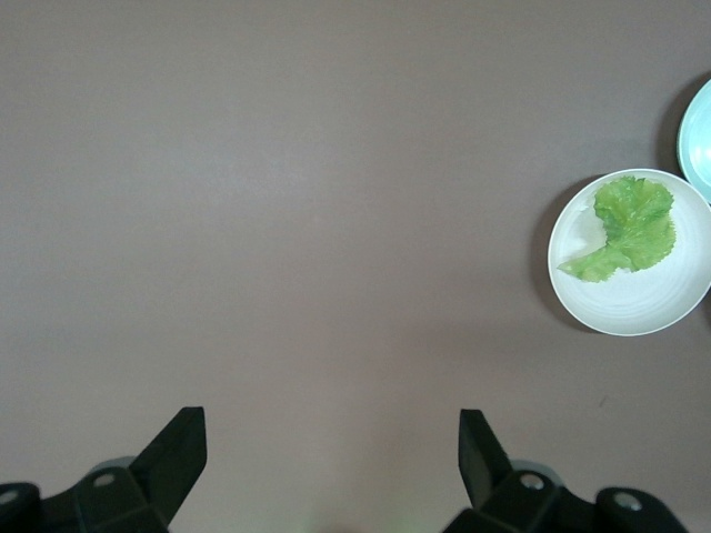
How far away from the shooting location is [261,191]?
2.012 ft

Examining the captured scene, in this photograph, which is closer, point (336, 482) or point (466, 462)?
point (466, 462)

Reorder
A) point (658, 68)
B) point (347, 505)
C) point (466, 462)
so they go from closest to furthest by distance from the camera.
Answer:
point (466, 462) → point (658, 68) → point (347, 505)

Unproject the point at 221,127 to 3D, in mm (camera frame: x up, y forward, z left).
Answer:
(203, 604, 193)

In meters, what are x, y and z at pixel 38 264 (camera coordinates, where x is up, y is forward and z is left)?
(0.010, 0.643, 0.483)

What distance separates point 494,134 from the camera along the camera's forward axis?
589 mm

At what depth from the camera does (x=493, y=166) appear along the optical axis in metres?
0.594

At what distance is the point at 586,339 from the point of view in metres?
0.620

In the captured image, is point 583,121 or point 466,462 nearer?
point 466,462

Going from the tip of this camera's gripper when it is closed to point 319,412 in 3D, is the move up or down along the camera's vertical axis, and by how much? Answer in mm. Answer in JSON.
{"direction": "down", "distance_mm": 152}

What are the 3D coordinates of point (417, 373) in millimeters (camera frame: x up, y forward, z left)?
(-152, 639, -86)

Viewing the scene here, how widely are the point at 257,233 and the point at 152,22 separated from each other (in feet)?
1.056

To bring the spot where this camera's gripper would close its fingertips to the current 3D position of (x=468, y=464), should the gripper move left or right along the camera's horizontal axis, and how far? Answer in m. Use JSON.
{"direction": "right", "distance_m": 0.045}

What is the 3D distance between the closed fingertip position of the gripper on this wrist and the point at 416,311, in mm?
471

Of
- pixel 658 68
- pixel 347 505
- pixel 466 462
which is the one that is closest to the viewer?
pixel 466 462

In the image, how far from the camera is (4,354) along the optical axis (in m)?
0.664

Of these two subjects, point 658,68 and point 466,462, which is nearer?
point 466,462

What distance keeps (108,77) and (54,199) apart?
0.638 feet

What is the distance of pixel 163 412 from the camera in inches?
26.19

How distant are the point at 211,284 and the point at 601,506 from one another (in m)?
0.605

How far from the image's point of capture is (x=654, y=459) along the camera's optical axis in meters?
0.639

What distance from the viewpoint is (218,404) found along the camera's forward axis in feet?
2.163

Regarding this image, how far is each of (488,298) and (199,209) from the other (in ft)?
1.429

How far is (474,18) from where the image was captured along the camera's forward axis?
570mm

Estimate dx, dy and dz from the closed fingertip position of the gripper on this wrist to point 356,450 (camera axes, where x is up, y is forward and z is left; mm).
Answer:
(-213, 495, -6)

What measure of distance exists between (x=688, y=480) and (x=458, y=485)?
34.1 cm

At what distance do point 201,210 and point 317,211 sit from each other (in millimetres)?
168
